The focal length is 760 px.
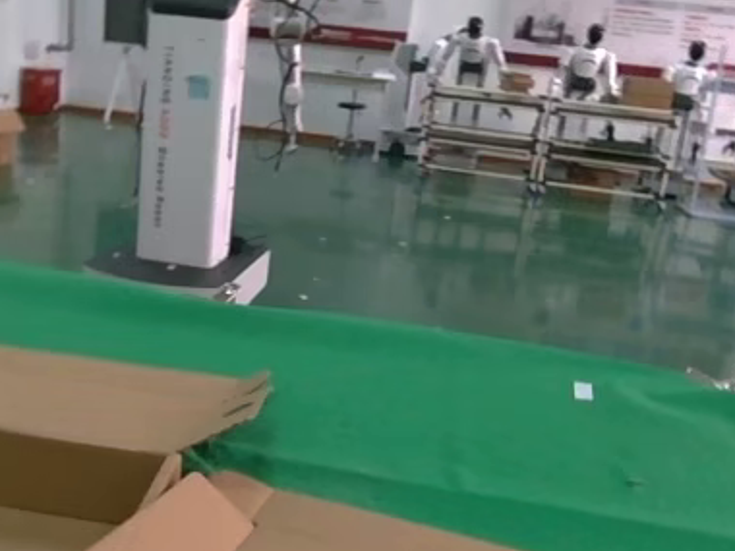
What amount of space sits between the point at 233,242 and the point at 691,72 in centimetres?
437.0

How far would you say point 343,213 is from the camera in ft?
15.591

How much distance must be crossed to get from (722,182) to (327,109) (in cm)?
320.0

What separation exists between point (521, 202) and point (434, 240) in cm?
143.0

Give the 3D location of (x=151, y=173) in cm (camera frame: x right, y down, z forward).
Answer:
(-72.0, -34.2, 247.5)

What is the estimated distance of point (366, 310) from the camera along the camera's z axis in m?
3.227

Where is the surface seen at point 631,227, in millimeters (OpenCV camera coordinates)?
(1752, -324, 5224)

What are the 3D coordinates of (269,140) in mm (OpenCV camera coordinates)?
(-835, -1147, 6386)

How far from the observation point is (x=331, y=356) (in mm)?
730

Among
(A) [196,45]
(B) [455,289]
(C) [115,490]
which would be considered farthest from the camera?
(B) [455,289]

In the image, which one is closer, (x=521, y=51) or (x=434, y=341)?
(x=434, y=341)

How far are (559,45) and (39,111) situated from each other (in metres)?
4.561

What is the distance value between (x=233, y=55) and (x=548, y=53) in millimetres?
4599

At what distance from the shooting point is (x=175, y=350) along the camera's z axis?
0.711 metres

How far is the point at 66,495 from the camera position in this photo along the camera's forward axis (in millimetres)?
445

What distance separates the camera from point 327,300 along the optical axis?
3280 mm

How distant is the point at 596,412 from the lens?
68.0 cm

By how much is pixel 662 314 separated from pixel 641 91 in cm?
283.5

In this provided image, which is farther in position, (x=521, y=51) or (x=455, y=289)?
(x=521, y=51)

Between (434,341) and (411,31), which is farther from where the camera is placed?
(411,31)

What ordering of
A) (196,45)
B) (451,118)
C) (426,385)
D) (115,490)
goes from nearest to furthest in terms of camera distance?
(115,490), (426,385), (196,45), (451,118)

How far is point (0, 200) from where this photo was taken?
423.4 cm

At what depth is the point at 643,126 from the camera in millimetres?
5942
